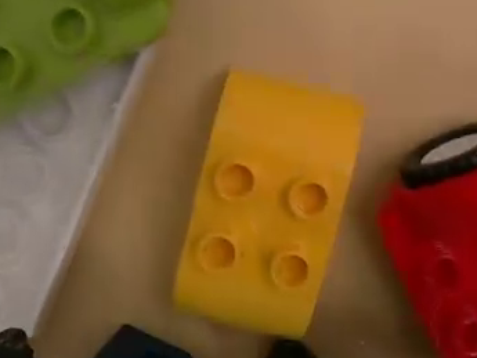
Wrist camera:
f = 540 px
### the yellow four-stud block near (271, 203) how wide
Around 1.3 inches, I'd say.

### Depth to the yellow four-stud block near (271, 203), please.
I'd estimate 4.7 inches.

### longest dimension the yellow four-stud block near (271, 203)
I'd say 2.3 inches.

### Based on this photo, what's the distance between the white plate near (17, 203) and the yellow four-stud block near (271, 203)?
Around 2.4 inches, point to point.

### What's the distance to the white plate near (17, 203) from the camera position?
Roughly 5.0 inches.

